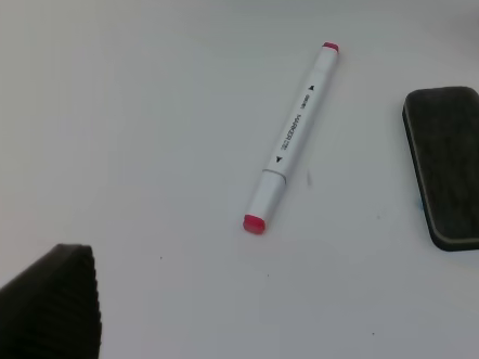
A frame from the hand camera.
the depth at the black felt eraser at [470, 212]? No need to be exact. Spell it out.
thirty-eight centimetres
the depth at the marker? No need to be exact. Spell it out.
forty centimetres
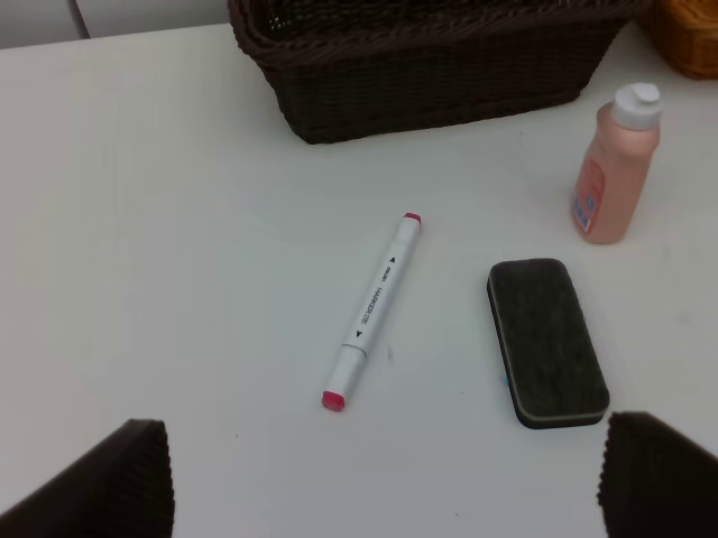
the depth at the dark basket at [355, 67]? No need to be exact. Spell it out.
forty-eight centimetres
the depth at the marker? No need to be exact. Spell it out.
forty-four centimetres
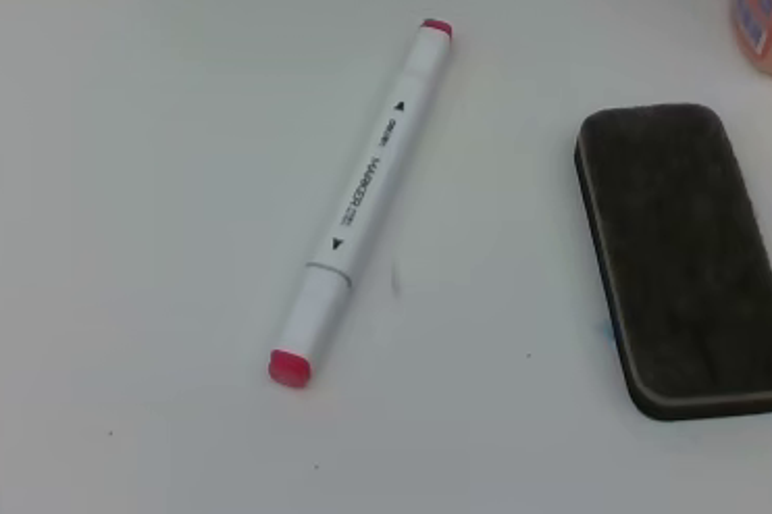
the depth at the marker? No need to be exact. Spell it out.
forty-three centimetres
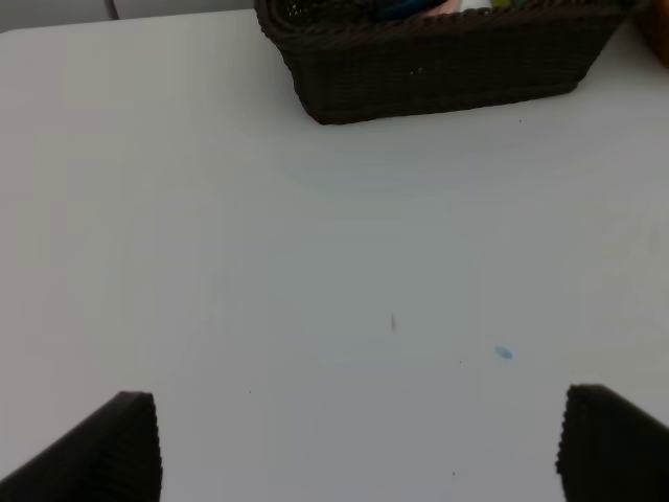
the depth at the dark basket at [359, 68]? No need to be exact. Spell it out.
forty-seven centimetres
